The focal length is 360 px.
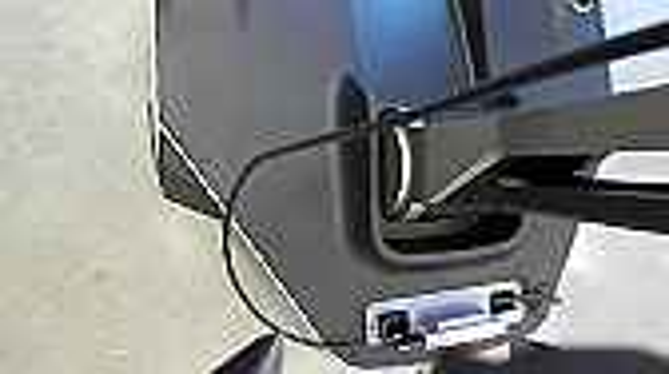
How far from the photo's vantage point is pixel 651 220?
0.230 meters

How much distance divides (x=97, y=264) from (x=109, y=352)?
161 mm

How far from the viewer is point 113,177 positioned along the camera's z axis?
0.631 meters

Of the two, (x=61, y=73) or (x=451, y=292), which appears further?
(x=61, y=73)

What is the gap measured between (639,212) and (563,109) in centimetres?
9.4

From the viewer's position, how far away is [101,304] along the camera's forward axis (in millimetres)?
641

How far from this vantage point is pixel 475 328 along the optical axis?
17.09 inches

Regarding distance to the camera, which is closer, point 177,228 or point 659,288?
point 177,228

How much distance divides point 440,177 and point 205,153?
0.242 m

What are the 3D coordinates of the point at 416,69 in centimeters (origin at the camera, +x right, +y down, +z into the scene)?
(11.2, -16.2, 49.8)

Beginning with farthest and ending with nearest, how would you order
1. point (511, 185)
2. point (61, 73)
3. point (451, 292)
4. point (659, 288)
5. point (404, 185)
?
1. point (659, 288)
2. point (61, 73)
3. point (451, 292)
4. point (404, 185)
5. point (511, 185)

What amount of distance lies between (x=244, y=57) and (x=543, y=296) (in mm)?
495

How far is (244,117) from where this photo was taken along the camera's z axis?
39.8 centimetres

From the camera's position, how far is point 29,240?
0.604 meters

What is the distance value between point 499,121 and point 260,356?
227mm

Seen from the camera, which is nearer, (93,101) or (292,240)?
(292,240)

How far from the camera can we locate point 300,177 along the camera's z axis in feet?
1.334

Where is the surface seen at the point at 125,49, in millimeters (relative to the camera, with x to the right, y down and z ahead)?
(-361, -238, 624)

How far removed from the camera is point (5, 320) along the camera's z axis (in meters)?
0.604

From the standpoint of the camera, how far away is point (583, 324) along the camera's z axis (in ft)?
3.188

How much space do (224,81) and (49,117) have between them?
408 mm

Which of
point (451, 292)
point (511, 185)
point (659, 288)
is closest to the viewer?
point (511, 185)

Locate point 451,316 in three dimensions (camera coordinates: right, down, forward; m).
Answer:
(0.147, 0.162, 0.453)
